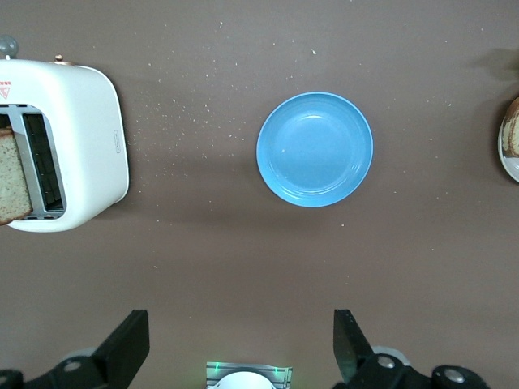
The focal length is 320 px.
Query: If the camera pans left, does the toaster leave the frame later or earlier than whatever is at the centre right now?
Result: later
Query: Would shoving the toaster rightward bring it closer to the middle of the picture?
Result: yes
